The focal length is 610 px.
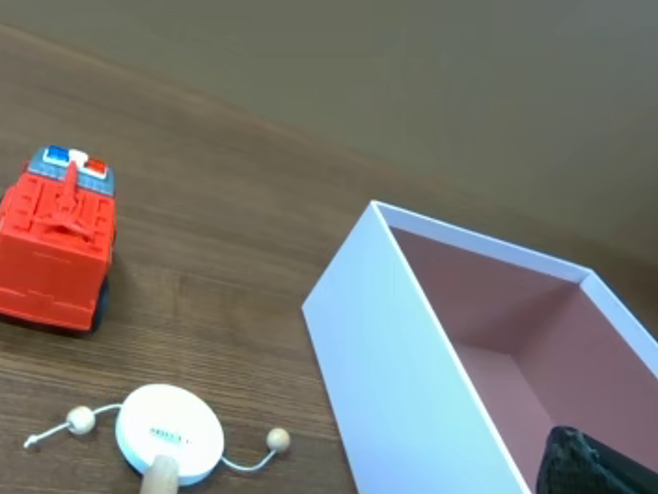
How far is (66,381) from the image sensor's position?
0.27m

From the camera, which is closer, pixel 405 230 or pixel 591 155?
pixel 405 230

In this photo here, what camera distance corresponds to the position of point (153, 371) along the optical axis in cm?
29.8

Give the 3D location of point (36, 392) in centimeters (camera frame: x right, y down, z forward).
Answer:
(-13.0, 6.5, 25.4)

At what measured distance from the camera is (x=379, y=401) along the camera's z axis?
30.7cm

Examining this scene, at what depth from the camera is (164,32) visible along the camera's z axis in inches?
21.57

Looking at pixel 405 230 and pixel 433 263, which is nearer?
pixel 405 230

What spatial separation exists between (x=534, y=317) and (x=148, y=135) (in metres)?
0.33

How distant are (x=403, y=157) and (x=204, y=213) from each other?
321mm

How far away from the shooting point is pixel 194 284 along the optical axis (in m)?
0.37

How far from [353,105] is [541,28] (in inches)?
7.84

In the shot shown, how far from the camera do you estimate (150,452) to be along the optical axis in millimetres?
250

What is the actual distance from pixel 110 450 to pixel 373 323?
14.6 cm

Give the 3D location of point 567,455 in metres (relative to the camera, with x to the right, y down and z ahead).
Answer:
(0.034, 0.030, 0.092)

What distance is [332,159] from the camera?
0.63 metres

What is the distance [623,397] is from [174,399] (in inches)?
11.26

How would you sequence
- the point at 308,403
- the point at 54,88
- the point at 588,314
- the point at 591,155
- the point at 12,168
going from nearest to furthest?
the point at 308,403 → the point at 12,168 → the point at 588,314 → the point at 54,88 → the point at 591,155

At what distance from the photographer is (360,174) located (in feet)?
2.07

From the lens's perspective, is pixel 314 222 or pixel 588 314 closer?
pixel 588 314

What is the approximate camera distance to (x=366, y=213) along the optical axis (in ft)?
1.17

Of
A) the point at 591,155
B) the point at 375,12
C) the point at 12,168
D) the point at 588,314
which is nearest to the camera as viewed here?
the point at 12,168

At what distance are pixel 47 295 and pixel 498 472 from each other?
7.60 inches

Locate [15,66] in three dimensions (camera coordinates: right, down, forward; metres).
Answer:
(-0.255, -0.148, 0.464)
